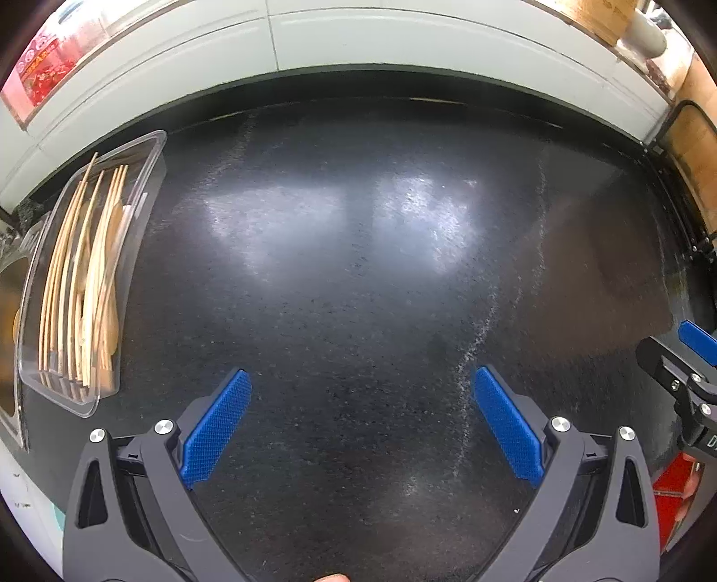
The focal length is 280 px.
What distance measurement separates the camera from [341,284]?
190 mm

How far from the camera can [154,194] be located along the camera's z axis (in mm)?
216

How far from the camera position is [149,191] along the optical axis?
207 mm

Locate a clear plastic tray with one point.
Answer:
(147, 188)

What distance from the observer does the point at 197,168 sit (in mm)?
232

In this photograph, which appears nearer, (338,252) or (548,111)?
(338,252)

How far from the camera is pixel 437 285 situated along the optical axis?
190mm

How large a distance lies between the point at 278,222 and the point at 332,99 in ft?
0.607

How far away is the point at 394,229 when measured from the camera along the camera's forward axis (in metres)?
0.205

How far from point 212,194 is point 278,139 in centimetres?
8.7

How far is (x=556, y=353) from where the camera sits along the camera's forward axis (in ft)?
0.568

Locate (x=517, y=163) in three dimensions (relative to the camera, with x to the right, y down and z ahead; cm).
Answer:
(17.2, -14.2, 23.8)

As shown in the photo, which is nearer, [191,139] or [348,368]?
[348,368]

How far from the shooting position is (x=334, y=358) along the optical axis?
0.173 meters

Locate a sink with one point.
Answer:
(9, 314)

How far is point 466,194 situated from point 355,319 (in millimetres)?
148

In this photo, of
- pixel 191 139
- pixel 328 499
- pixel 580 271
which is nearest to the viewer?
pixel 328 499

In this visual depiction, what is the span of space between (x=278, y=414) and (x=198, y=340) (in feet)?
0.262

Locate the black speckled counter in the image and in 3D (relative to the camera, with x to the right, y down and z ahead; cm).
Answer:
(358, 268), at (0.0, -1.9, 19.4)

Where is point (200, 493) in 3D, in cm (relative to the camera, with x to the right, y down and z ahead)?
(-11.5, 14.5, 13.7)
